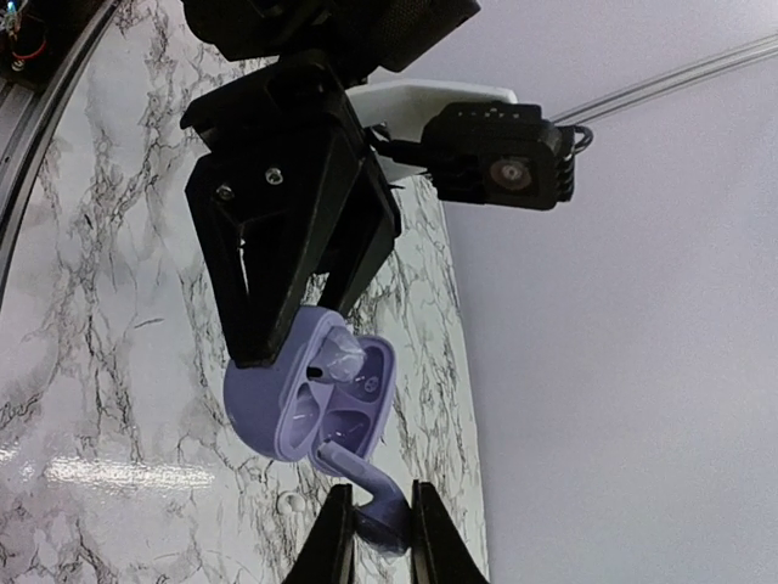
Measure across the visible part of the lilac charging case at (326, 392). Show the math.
Actual span ≈ 4.3 cm
Opposite edges: (254, 369), (388, 413)
Apparent span = sqrt((388 - 254)^2 + (413 - 369)^2) = 141 px
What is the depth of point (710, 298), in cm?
53.4
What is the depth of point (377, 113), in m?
0.157
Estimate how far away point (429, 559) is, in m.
0.062
